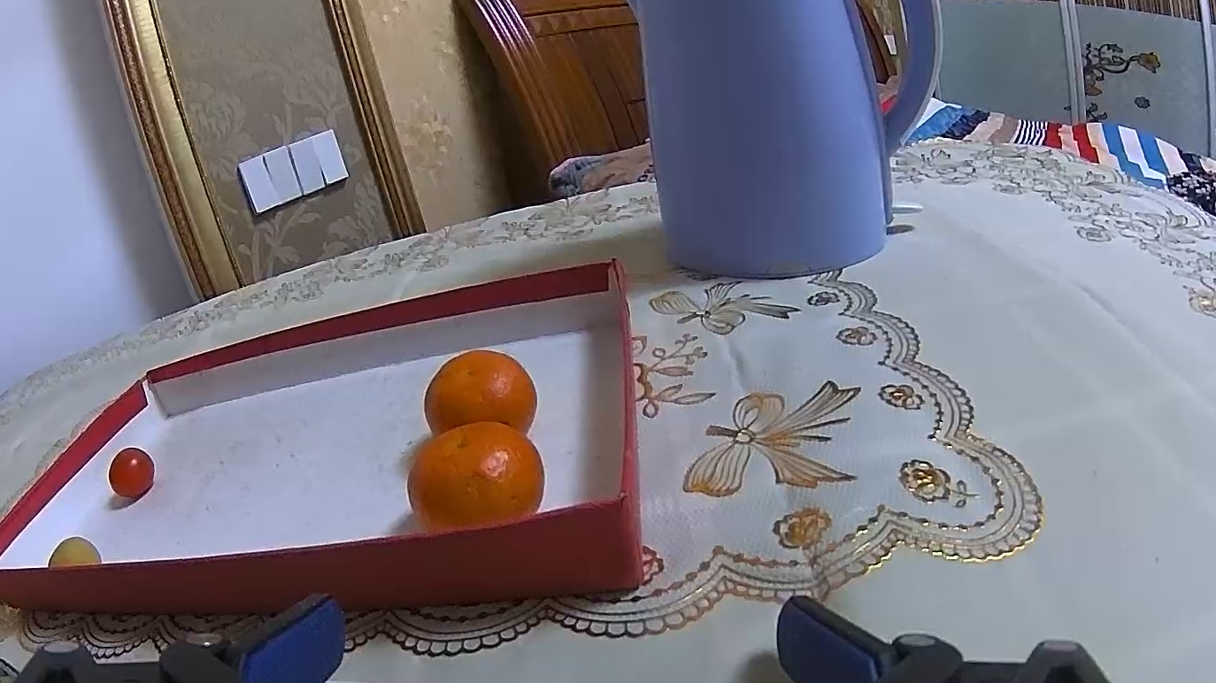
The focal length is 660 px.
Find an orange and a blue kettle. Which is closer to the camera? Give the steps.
Orange: at (473, 475), depth ≈ 20.1 cm
Blue kettle: at (773, 140), depth ≈ 32.3 cm
Comparison: 20.1 < 32.3
Closer: orange
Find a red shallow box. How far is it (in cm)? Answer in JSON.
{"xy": [280, 443], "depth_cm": 31.5}
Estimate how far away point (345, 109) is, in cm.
96.6
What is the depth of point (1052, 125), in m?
1.581
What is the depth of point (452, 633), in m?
0.187
